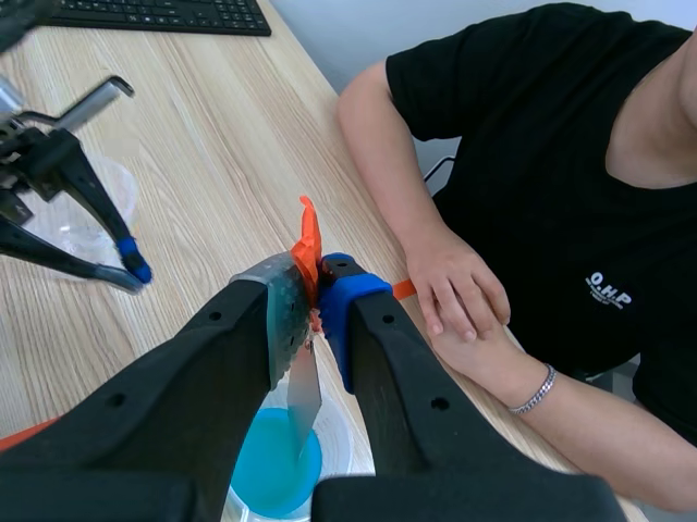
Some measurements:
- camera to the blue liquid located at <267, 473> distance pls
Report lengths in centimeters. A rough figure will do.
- about 34cm
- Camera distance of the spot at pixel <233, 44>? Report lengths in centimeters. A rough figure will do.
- about 65cm
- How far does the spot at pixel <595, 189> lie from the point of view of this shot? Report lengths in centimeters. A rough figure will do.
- about 47cm
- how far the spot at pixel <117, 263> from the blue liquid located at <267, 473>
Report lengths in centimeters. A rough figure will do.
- about 24cm
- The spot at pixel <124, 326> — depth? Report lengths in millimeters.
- about 376mm
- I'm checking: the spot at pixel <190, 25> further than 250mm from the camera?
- yes
